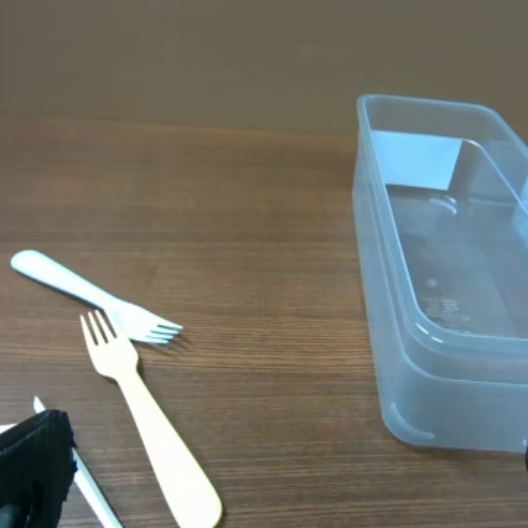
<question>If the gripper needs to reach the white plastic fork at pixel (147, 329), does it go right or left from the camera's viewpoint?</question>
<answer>Left</answer>
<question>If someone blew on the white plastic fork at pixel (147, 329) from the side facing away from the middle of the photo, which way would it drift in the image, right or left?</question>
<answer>Right</answer>
